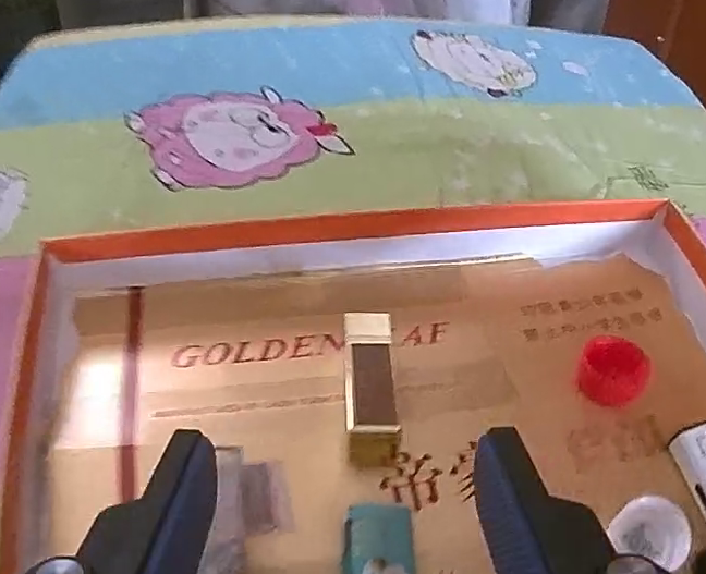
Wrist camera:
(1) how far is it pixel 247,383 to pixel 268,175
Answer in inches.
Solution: I'd say 5.7 inches.
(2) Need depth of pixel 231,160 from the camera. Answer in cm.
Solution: 36.6 centimetres.
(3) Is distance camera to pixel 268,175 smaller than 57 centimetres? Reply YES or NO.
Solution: YES
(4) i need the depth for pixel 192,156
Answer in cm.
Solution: 36.7 centimetres from the camera.
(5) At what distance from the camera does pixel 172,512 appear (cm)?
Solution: The camera is 9.3 centimetres from pixel 172,512.
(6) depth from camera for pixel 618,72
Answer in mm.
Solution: I'd estimate 495 millimetres.
